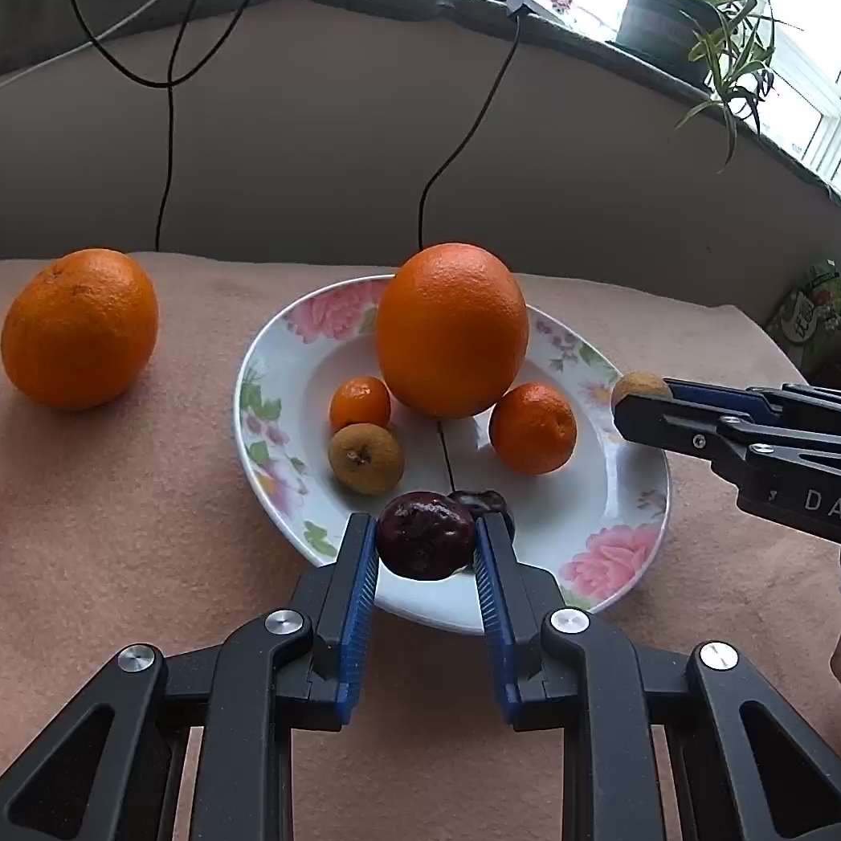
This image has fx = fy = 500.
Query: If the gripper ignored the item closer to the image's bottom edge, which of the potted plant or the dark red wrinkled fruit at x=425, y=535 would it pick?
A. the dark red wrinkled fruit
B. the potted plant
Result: B.
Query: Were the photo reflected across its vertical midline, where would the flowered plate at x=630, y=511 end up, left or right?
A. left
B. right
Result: A.
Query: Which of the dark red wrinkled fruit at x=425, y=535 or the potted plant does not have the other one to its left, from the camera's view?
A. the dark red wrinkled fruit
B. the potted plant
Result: A.
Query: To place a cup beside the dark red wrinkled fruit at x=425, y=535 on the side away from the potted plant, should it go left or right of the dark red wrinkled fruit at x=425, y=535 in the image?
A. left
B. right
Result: A.
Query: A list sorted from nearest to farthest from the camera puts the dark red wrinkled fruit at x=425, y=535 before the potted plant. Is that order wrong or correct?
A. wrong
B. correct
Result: B.
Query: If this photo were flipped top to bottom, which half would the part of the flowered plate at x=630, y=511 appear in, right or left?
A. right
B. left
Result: A.
